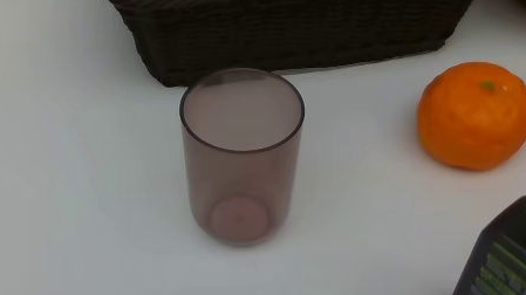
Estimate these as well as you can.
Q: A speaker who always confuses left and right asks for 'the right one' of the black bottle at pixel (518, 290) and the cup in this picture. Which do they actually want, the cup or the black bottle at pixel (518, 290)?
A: the cup
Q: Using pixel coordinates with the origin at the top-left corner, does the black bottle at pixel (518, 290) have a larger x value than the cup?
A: yes
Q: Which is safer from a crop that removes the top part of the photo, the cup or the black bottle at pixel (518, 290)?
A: the black bottle
